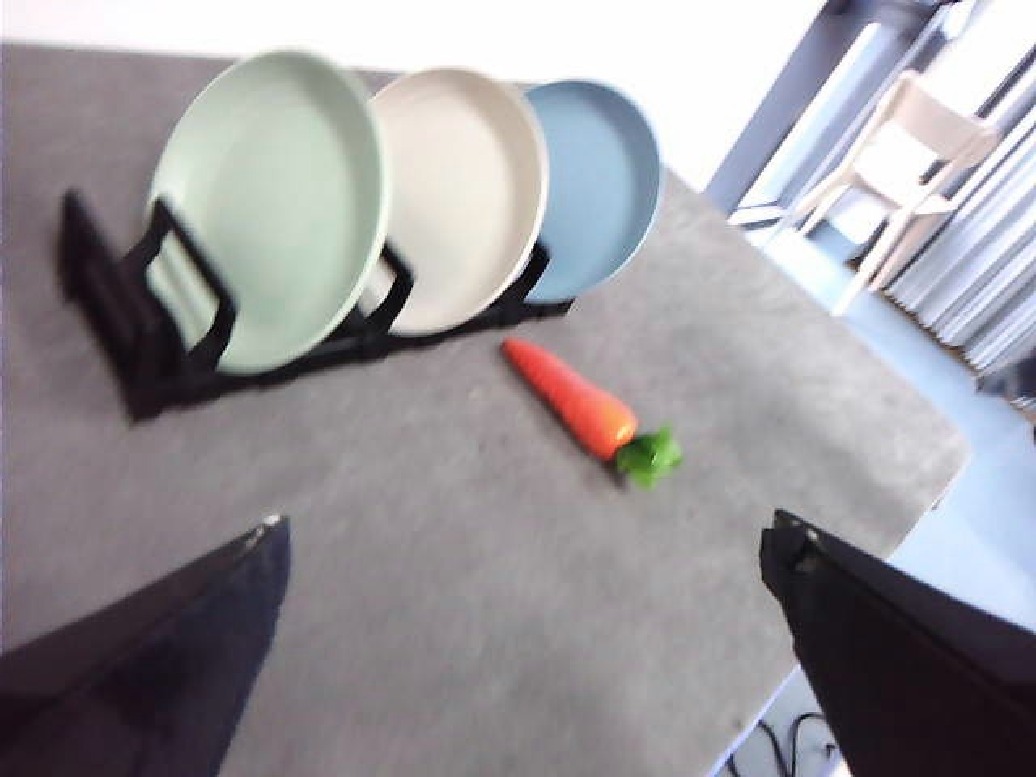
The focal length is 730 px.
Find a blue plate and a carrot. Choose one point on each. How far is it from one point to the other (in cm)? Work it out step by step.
Blue plate: at (602, 146), depth: about 68.1 cm
Carrot: at (599, 420), depth: about 57.7 cm
Difference across the image: about 24.9 cm
Depth difference = 68.1 - 57.7 = 10.4 cm
Straight-line distance = sqrt(difference across the image^2 + depth difference^2) = sqrt(24.9^2 + 10.4^2) = 27.0 cm
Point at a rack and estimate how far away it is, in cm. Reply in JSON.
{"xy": [159, 373], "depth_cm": 44.1}
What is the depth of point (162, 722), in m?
0.093
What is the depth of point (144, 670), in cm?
8.9
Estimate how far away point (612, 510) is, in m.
0.554
